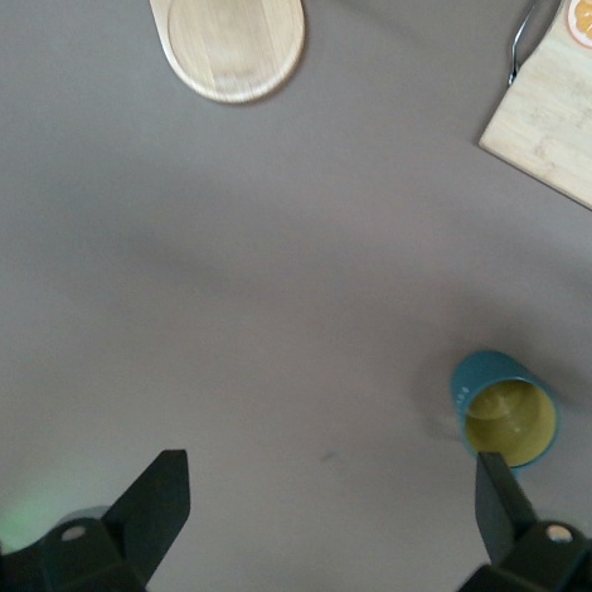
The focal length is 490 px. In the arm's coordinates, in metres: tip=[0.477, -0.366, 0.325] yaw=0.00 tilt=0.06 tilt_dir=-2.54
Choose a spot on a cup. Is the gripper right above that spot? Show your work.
Cup: at (505, 409)
Spot straight below the gripper: (369, 316)
Error right in the picture ≈ 0.135 m
Error up in the picture ≈ -0.096 m
Picture right, in the arm's axes = (cos(yaw), sin(yaw)) = (cos(0.00), sin(0.00)) = (1.000, 0.000)
Picture up, in the arm's axes = (-sin(yaw), cos(yaw)) = (0.000, 1.000)
Move = error right × picture right + error up × picture up = 0.135 × (1.000, 0.000) + (-0.096) × (0.000, 1.000) = (0.135, -0.096) m
Target = tip + move = (0.477, -0.366) + (0.135, -0.096) = (0.612, -0.462) m
Distance to move = √(0.135² + (-0.096)²) = 0.166 m
Lined up (within 0.02 m)? 0.166 ≥ 0.02, so no
